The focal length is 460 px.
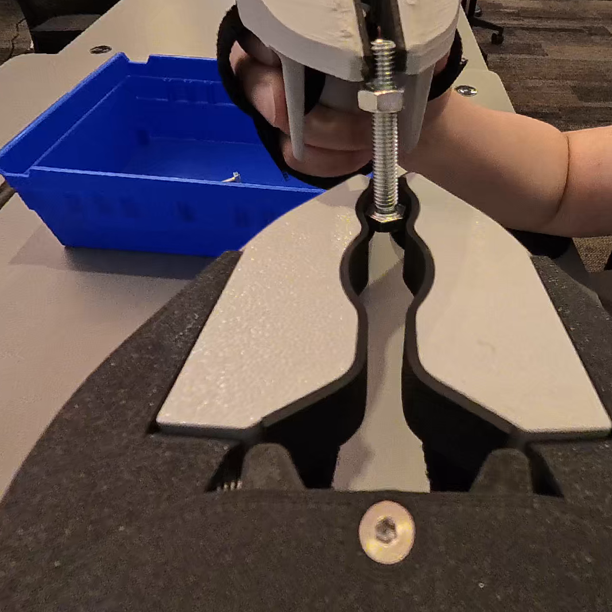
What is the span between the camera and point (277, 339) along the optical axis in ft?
0.266

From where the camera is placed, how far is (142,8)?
941 millimetres

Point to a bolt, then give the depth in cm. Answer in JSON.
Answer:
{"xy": [385, 134], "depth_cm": 9.7}

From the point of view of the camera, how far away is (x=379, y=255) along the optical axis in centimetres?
43.9

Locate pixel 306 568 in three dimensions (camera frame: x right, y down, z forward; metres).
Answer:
(0.001, 0.025, 0.054)

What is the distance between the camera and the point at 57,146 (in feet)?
1.476

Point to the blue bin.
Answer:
(151, 164)

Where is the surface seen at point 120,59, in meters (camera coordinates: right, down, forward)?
(-0.199, -0.275, 0.507)

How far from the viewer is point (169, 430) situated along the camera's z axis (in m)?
0.072

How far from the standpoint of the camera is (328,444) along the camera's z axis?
0.081 metres

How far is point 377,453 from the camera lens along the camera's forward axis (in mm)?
335

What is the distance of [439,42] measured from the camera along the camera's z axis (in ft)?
0.302
